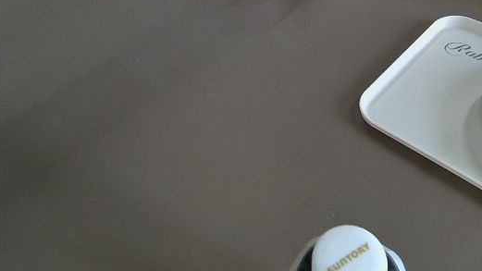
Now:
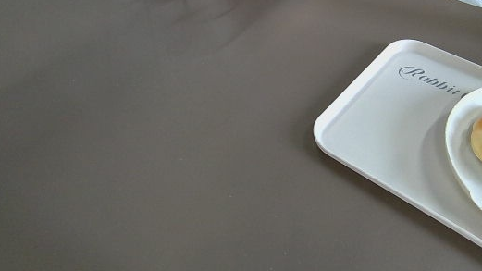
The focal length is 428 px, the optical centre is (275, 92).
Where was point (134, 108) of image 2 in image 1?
[193, 85]
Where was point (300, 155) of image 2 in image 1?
[346, 127]
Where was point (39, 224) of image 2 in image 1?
[115, 185]
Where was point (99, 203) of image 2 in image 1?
[166, 168]
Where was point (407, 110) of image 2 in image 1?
[452, 85]
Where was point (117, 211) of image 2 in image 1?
[181, 175]
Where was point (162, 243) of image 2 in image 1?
[222, 204]
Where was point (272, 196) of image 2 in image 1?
[320, 164]
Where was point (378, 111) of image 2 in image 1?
[423, 86]
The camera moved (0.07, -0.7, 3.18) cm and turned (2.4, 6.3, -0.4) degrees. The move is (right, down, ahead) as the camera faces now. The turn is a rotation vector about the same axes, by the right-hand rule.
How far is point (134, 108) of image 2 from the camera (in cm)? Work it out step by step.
Match in image 1: (193, 85)
Lens distortion: small
Without the rotation = (193, 85) rotated by (-2.4, -6.3, 0.4) degrees = (143, 102)
Disparity in x = 143 - 134 = 9 px, too small to triangulate
Depth by eye ≈ 50.2 cm
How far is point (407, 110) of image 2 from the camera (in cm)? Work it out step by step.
Match in image 1: (452, 85)
Lens distortion: small
Without the rotation = (452, 85) rotated by (-2.4, -6.3, 0.4) degrees = (399, 104)
Disparity in x = 399 - 407 = -8 px, too small to triangulate
Depth by eye ≈ 48.7 cm
